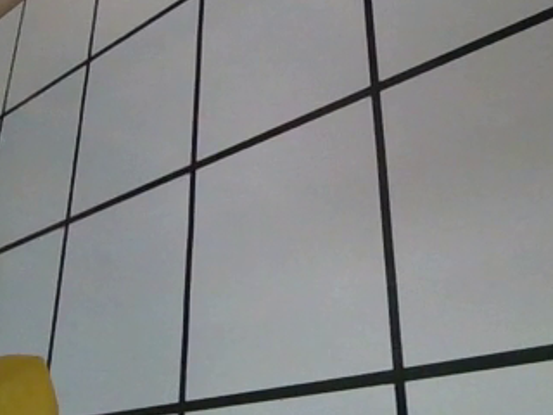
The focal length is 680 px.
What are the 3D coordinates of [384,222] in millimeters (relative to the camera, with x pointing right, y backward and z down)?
(36, -227, 5)

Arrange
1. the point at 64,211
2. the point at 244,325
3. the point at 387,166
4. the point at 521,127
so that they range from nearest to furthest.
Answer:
the point at 521,127
the point at 387,166
the point at 244,325
the point at 64,211

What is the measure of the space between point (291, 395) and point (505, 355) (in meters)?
0.079

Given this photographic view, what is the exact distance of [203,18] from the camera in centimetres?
33.8

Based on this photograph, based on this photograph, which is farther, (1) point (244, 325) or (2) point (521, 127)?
(1) point (244, 325)

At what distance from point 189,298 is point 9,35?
0.313 m

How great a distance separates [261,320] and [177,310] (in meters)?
0.049

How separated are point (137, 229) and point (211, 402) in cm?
9.6

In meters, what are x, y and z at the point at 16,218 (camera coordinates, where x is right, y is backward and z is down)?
(-0.149, -0.412, 0.005)

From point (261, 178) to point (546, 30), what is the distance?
123mm

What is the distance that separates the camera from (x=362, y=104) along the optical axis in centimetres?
24.7

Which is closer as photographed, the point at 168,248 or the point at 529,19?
the point at 529,19

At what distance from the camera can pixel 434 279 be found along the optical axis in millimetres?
208

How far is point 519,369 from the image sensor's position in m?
0.183

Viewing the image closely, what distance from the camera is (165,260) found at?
0.999 feet

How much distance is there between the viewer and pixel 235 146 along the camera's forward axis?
0.292m

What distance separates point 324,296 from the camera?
0.778 feet

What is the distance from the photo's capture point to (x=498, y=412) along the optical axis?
0.606 ft

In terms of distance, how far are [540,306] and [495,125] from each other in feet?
0.188

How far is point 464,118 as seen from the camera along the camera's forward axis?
0.215m

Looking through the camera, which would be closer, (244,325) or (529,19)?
(529,19)

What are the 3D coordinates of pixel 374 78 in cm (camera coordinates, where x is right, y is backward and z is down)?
(3.6, -24.6, -4.7)

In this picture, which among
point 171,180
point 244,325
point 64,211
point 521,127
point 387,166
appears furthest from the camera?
point 64,211
